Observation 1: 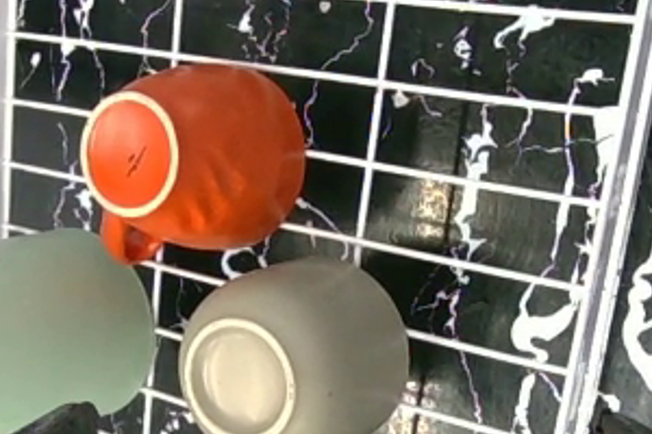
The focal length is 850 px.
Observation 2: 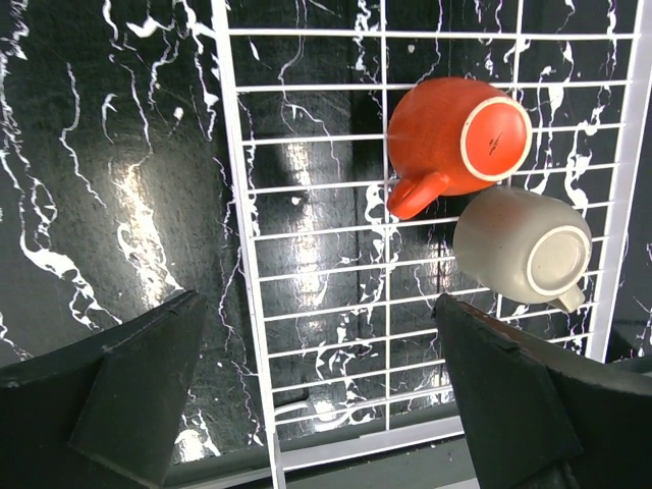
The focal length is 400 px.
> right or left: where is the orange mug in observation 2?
Right.
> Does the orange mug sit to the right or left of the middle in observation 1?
Left.
